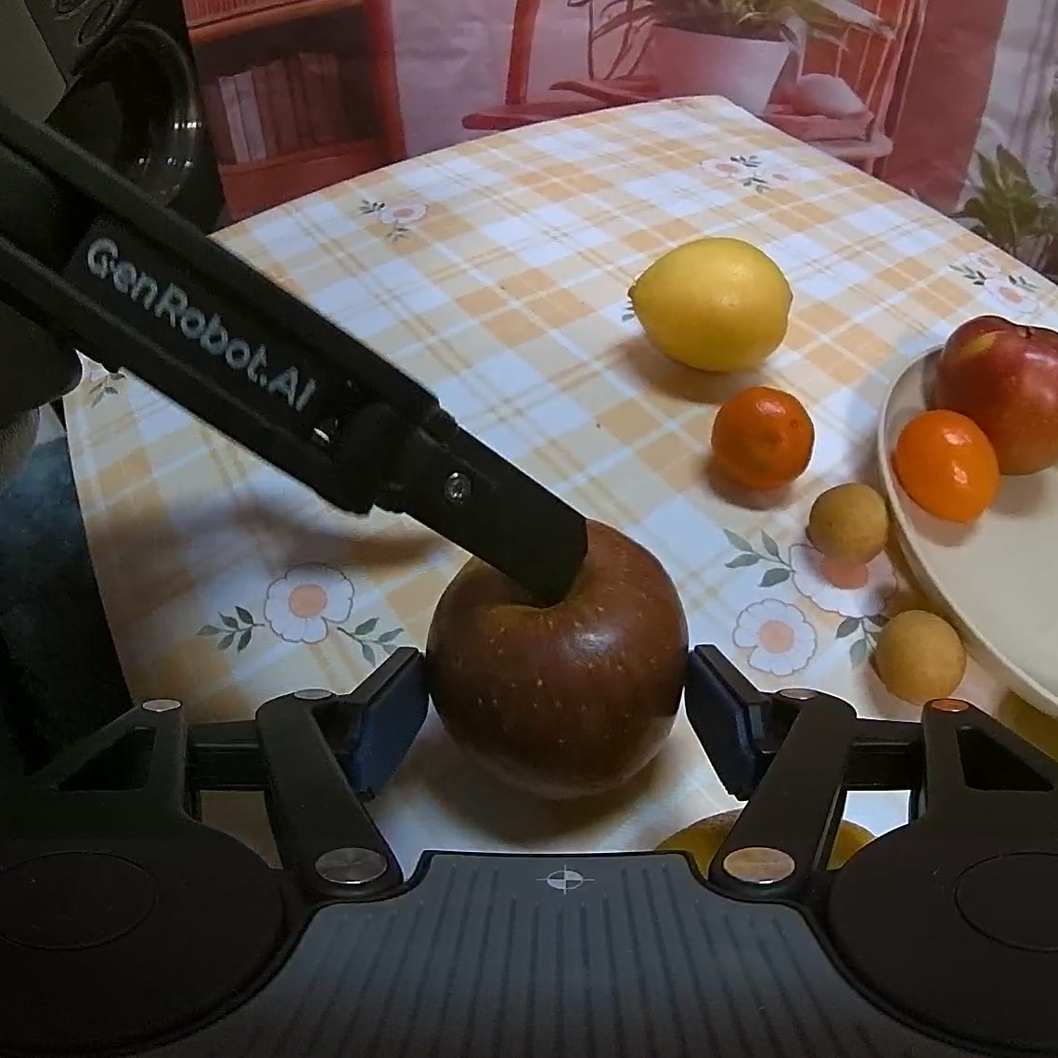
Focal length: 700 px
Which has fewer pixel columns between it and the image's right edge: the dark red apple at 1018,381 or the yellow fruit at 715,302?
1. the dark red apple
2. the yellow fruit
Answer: 1
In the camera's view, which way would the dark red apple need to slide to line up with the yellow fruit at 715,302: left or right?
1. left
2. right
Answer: 1
